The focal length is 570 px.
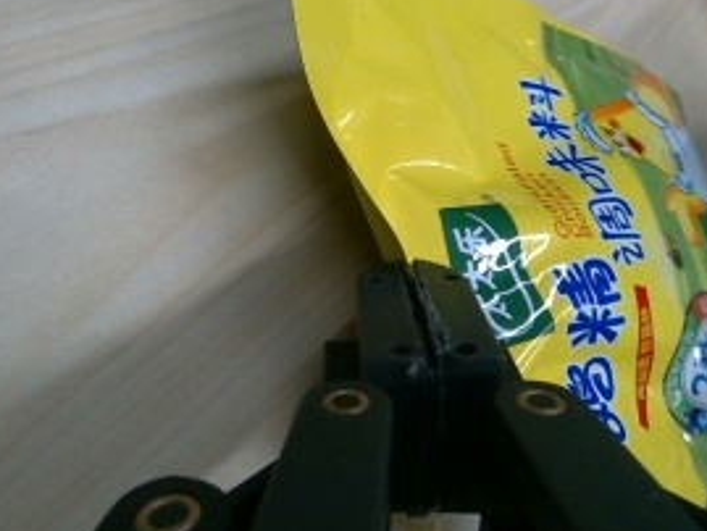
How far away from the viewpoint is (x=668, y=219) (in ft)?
0.545

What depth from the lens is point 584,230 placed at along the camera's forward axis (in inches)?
5.63

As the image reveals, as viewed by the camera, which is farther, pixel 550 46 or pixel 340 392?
pixel 550 46

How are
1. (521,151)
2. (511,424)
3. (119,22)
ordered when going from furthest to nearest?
(521,151)
(119,22)
(511,424)

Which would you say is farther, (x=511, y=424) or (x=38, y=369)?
(x=38, y=369)

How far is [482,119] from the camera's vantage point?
138 mm

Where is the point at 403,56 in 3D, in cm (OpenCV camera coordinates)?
(1.1, -4.4, 12.1)

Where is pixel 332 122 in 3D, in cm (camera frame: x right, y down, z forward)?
(-0.4, -2.5, 9.9)

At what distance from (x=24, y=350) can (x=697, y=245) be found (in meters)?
0.179

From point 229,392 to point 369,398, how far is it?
0.045m

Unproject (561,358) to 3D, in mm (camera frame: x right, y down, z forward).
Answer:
(41, 18, 112)

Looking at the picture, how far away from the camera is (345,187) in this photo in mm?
137

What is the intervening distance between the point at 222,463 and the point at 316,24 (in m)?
0.081

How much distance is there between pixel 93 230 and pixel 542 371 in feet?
0.286

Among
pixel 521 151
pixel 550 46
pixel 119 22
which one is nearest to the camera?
pixel 119 22

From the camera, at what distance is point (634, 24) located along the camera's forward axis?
24.8 centimetres

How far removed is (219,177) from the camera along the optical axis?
0.391 ft

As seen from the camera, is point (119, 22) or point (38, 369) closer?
point (38, 369)

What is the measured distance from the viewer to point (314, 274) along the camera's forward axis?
4.93 inches

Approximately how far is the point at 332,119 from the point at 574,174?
83 millimetres

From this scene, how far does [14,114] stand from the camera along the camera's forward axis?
10.0 cm

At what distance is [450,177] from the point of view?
12.0 centimetres

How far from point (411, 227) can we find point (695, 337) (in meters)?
0.105
